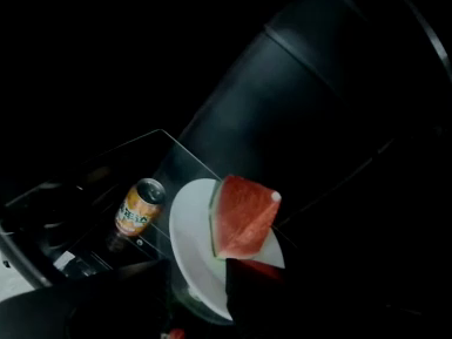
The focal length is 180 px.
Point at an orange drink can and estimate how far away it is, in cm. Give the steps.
Pixel: (139, 208)
Endpoints: (124, 200), (155, 216)
Apparent size = √((155 - 124)² + (216 - 200)²) = 35 px
True size ≈ 5.9 cm
Distance from the camera = focal length · true size / apparent size = 180 · 5.9 / 35 = 30.3 cm
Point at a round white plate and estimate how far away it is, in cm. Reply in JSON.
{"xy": [194, 242], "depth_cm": 14.5}
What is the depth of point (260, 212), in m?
0.134
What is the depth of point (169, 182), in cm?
28.7
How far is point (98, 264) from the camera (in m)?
0.279
